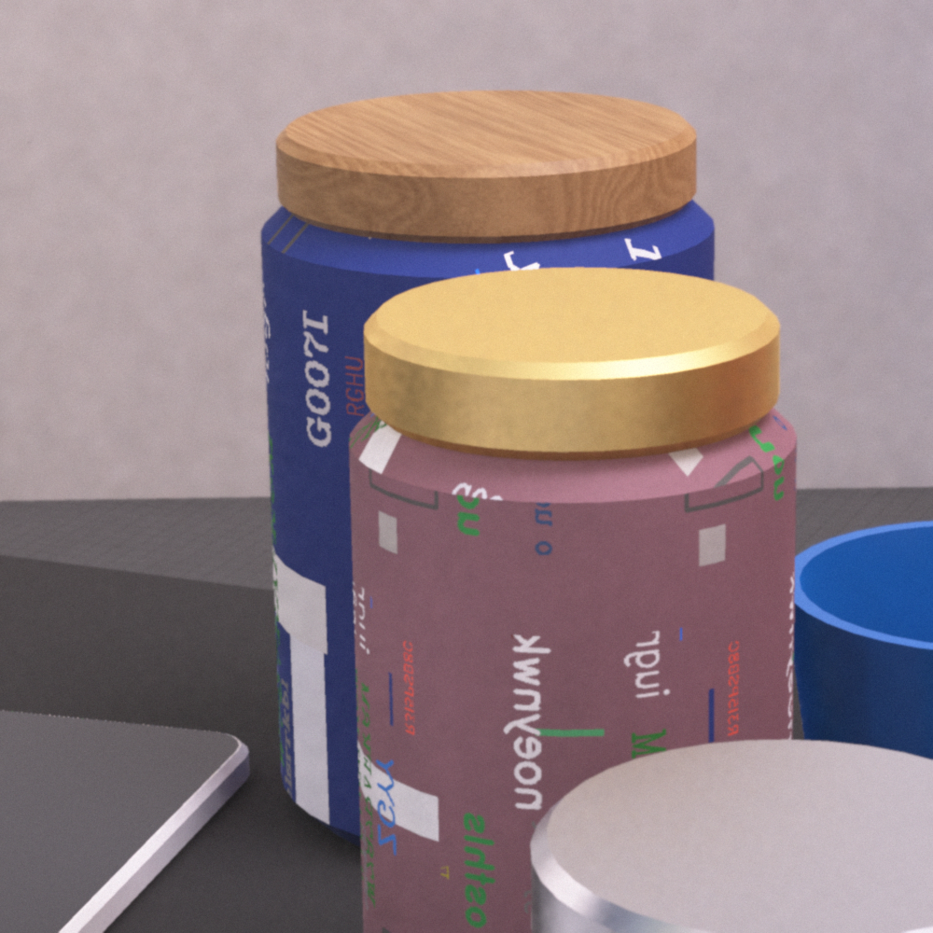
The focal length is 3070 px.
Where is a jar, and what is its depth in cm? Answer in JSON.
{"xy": [556, 563], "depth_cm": 45.5}
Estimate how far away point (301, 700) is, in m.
0.61
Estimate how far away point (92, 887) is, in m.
0.58
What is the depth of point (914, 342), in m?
3.64
